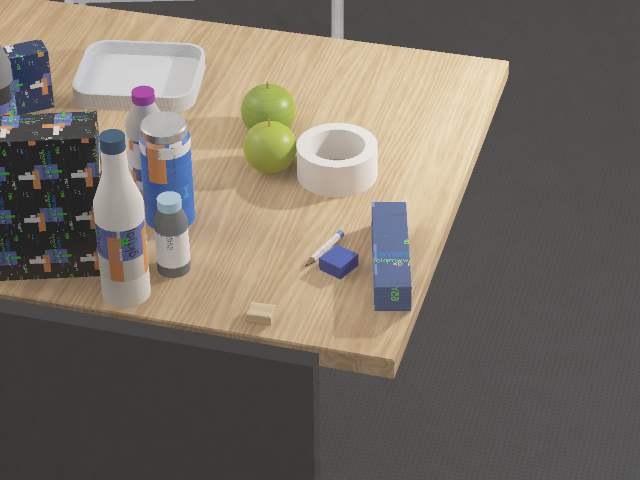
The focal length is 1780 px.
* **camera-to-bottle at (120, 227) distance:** 2.1 m
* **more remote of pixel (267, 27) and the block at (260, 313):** pixel (267, 27)
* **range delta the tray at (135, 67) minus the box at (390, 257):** 0.4 m
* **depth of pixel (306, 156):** 2.4 m
